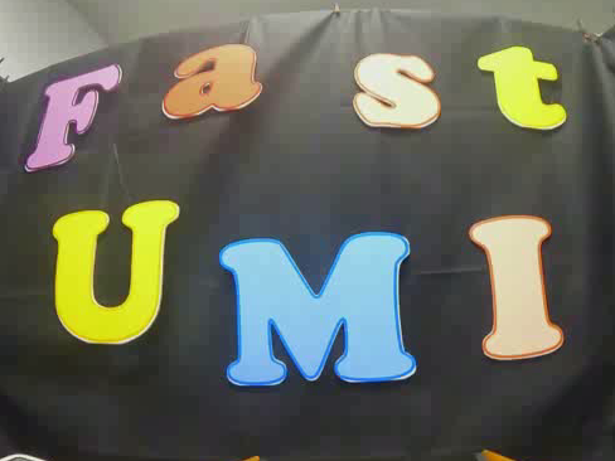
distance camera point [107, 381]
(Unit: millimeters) The camera is 678 mm from point [107, 381].
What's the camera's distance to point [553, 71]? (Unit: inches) Roughly 31.6 in from the viewpoint.
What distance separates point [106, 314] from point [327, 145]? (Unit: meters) Roughly 0.566 m in a straight line.
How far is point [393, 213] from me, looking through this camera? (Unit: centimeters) About 71.1 cm from the camera.
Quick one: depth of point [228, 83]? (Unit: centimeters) About 85.7 cm from the camera.
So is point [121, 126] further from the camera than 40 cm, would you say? yes
